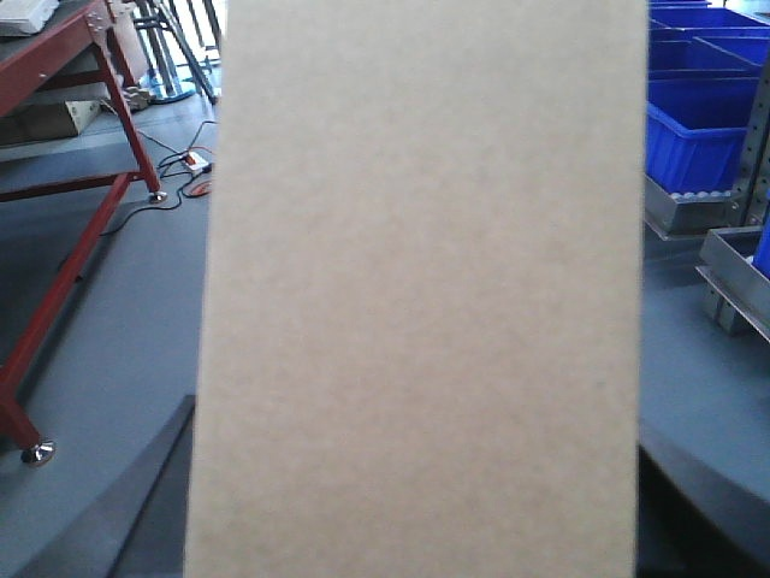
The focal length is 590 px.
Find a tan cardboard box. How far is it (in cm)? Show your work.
Position in the image: (421, 301)
Edge pixels: (205, 284), (641, 294)
Size in the image = sqrt((641 - 205)^2 + (294 - 284)^2) = 436 px
Actual size ≈ 5.2 cm
Depth = focal length * actual size / size in the image = 590 * 5.2 / 436 = 7.0 cm
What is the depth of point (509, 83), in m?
0.073
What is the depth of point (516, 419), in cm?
7.0
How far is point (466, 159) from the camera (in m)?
0.072
